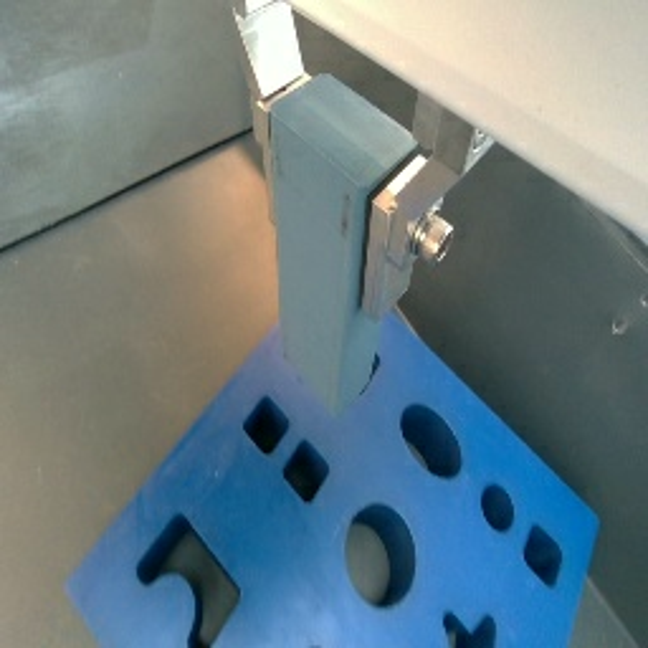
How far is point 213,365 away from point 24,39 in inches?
9.63

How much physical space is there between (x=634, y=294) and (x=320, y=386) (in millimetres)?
203

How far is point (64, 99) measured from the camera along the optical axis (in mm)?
328

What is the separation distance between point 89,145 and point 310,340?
29.2cm

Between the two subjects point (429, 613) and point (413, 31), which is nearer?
point (413, 31)

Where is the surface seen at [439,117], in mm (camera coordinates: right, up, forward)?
(30, 38, 96)

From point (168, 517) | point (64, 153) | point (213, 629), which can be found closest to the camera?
point (168, 517)

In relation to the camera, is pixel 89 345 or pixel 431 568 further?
pixel 89 345

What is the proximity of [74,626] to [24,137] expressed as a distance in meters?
0.28

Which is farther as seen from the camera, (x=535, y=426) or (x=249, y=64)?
(x=535, y=426)

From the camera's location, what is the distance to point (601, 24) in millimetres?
64

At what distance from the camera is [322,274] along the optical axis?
0.14 metres

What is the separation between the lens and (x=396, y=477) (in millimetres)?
249

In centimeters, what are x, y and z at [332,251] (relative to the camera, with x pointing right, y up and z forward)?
(0.5, 1.7, 12.5)

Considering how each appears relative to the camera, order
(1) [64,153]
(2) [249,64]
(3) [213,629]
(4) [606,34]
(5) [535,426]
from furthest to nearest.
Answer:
(1) [64,153]
(5) [535,426]
(3) [213,629]
(2) [249,64]
(4) [606,34]

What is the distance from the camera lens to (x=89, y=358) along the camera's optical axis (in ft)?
0.98

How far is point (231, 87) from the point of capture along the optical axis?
0.40 metres

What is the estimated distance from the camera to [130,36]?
348mm

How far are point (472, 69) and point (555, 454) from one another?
0.935 feet

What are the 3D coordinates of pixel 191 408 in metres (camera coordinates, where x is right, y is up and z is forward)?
(-0.094, -0.048, 0.296)

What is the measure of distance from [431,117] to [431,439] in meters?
0.22

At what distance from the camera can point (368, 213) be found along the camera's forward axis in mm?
112

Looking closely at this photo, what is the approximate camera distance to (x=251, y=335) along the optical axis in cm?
32.8
